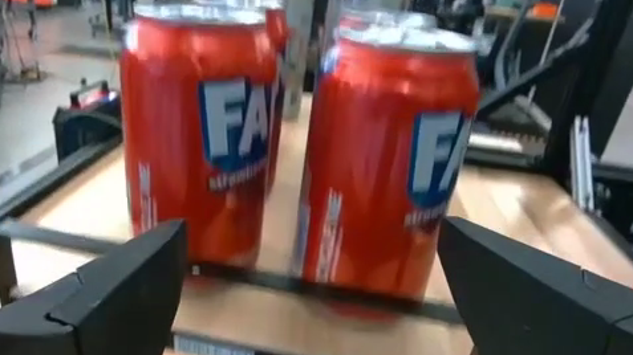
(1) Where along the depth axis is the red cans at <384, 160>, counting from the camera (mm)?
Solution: 158 mm.
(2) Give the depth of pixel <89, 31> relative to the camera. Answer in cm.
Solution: 519.5 cm.
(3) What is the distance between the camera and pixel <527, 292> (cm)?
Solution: 7.9 cm.
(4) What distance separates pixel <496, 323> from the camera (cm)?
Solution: 8.8 cm.
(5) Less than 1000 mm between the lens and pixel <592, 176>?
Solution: Yes.
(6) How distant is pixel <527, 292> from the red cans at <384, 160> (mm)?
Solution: 84 mm.
